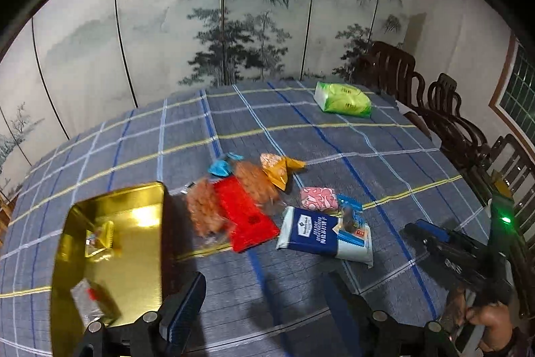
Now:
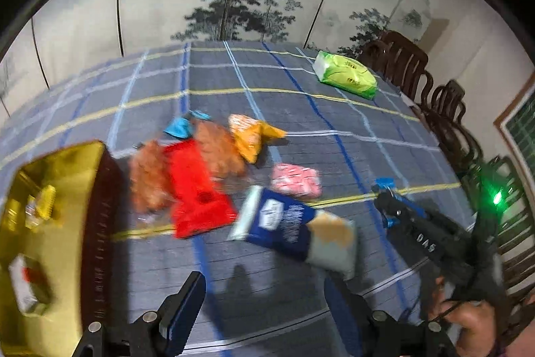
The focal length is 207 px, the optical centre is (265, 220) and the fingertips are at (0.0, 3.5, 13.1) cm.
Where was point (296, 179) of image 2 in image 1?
[318, 197]
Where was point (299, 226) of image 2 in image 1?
[326, 232]
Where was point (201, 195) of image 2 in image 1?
[250, 218]
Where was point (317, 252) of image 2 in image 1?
[343, 249]
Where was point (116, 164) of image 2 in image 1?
[173, 200]
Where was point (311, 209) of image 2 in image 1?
[333, 218]
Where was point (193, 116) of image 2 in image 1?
[229, 158]
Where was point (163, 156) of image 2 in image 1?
[214, 192]
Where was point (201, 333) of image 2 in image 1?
[262, 322]
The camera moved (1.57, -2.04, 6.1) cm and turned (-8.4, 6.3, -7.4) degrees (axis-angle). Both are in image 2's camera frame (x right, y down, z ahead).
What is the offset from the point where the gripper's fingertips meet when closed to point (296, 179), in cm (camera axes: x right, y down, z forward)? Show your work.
Match in image 1: (318, 197)
Lens distortion: small
Without the rotation = (318, 197) rotated by (8.4, -6.3, 7.4) degrees = (300, 172)
Disparity in y = 172 − 179 = -7 px, too small to triangulate
Depth by eye ≈ 20.1 cm
Right of the camera = (x − centre x) × depth ÷ focal length = (296 − 265) × 20.1 ÷ 207 = 3.0 cm
Down from the camera = (y − centre y) × depth ÷ focal length = (179 − 220) × 20.1 ÷ 207 = -4.0 cm
Offset = (right, down, depth) − fingertips = (3.0, -4.0, 20.1) − (0.0, 3.5, 13.1) = (3.0, -7.5, 7.0) cm
Is that point where the fingertips would close? no
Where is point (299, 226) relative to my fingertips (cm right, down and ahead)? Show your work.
Match in image 1: (326, 232)
Lens distortion: small
Without the rotation = (326, 232) rotated by (8.4, -6.3, 7.4) degrees = (302, 208)
Disparity in y = 208 − 226 = -18 px
Pixels from centre = 208 − 220 = -12 px
Depth = (focal length × move down − pixels from centre × move ahead) ÷ disparity = (207 × (-2.04) − (-12) × 6.1) ÷ (-18) = (-422.28 − (-73.2)) ÷ (-18) = -349.08 ÷ (-18) = 19.4 cm
Right of the camera = (x − centre x) × depth ÷ focal length = (299 − 265) × 19.4 ÷ 207 = 3.2 cm
Down from the camera = (y − centre y) × depth ÷ focal length = (226 − 220) × 19.4 ÷ 207 = 0.6 cm
Offset = (right, down, depth) − fingertips = (3.2, 0.6, 19.4) − (0.0, 3.5, 13.1) = (3.2, -2.9, 6.3) cm
Is that point where the fingertips would close? no
